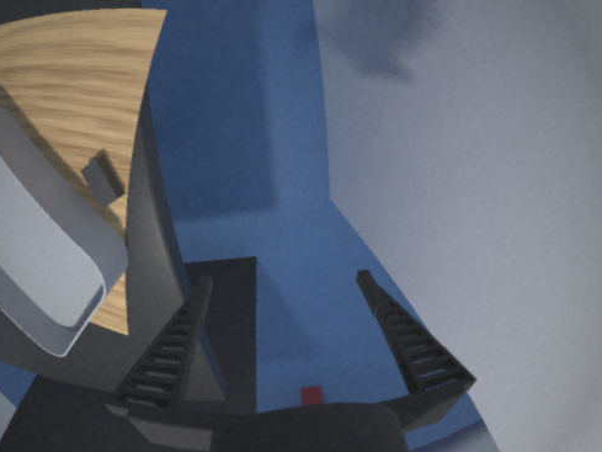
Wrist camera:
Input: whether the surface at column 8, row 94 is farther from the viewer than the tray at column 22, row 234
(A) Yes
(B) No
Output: (B) No
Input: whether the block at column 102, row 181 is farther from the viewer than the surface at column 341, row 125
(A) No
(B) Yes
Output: (A) No
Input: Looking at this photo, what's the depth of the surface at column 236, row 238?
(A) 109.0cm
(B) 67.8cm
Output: (A) 109.0cm
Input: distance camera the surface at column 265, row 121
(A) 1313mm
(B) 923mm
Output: (B) 923mm
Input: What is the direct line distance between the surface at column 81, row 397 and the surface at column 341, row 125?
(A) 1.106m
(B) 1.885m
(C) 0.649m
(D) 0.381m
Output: (A) 1.106m
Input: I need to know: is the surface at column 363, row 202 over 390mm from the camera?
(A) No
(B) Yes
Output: (B) Yes
